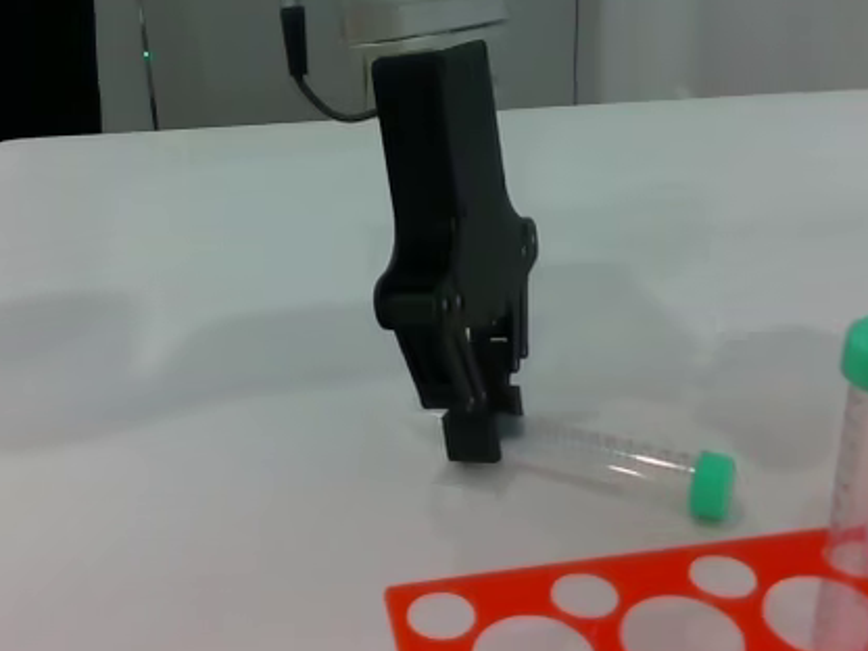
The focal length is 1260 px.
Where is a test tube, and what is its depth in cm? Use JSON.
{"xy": [702, 478], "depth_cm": 44.4}
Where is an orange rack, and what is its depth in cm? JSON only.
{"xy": [497, 597], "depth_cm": 32.3}
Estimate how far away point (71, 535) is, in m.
0.422
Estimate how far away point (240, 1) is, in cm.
179.9
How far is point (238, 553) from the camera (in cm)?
41.5
